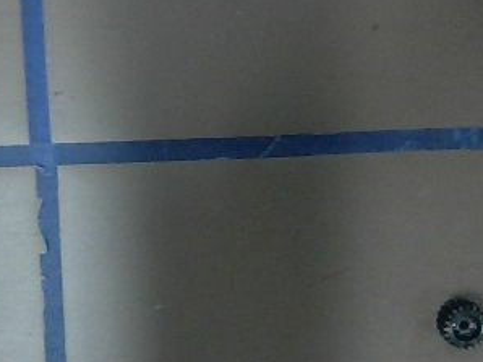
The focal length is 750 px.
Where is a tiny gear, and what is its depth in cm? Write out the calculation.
Position in the image: (462, 322)
Endpoints: (444, 303), (481, 341)
Size in the image = √((481 − 444)² + (341 − 303)²) = 53 px
True size ≈ 2.6 cm
Depth = focal length × true size / size in the image = 750 × 2.6 / 53 = 36.8 cm
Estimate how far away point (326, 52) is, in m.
0.335
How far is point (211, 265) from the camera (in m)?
0.356
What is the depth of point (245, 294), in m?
0.358
